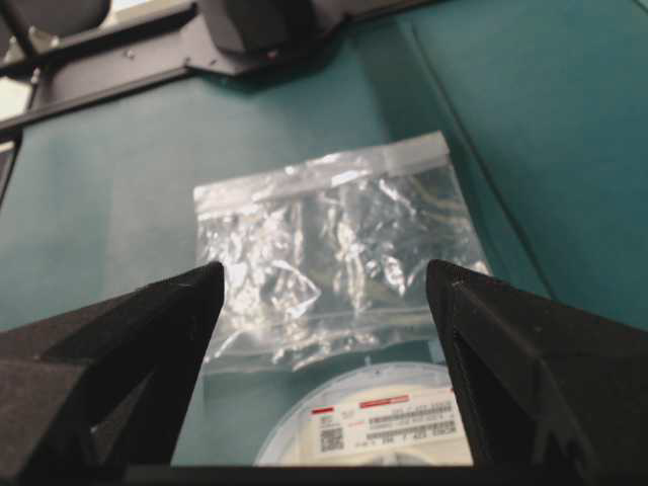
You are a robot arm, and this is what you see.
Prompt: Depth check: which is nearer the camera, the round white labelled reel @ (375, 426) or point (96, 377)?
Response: It looks like point (96, 377) is nearer.

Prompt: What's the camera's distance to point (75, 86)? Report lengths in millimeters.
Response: About 808 millimeters from the camera.

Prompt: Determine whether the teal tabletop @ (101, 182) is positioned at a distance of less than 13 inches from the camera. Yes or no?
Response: no

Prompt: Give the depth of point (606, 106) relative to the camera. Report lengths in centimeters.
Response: Estimated at 55.4 centimeters.

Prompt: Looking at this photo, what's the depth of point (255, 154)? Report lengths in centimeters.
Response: Estimated at 62.4 centimeters.

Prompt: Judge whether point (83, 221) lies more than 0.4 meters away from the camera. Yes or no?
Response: yes

